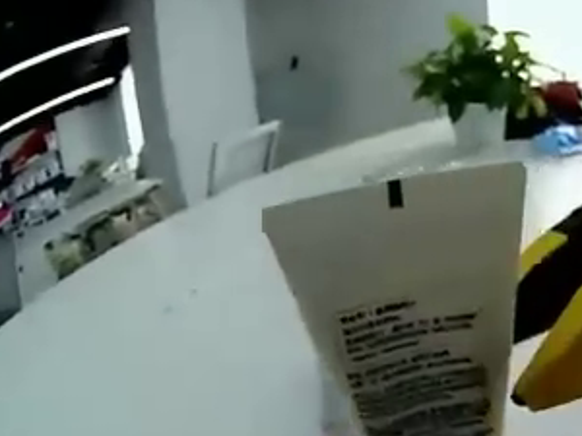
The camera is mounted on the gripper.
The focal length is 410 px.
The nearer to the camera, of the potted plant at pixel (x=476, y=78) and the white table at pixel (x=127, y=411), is the white table.
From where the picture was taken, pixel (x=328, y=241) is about 91 mm away.
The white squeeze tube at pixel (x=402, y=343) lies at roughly 95 mm from the camera.
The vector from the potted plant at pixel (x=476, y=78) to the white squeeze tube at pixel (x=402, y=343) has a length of 981 mm.
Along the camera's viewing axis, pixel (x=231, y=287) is 538 mm out.
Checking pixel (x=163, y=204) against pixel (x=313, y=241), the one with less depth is pixel (x=313, y=241).
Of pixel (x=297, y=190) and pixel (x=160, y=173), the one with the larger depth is pixel (x=160, y=173).
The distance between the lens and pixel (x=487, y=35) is 962 mm.
